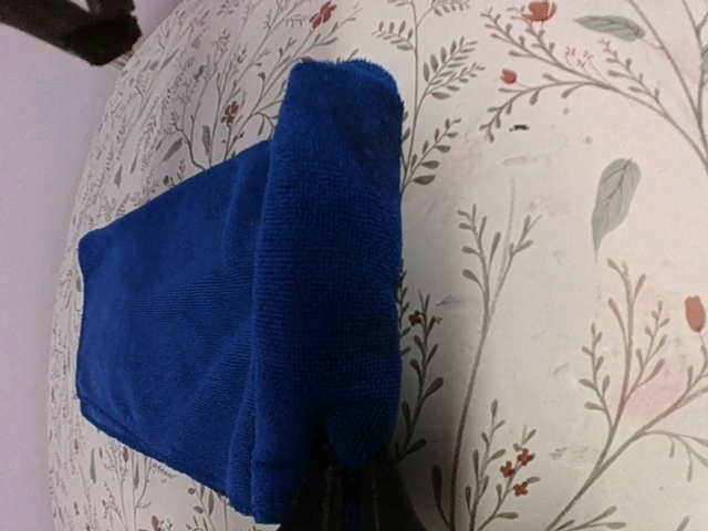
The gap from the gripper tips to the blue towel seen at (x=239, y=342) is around 6.1 cm.
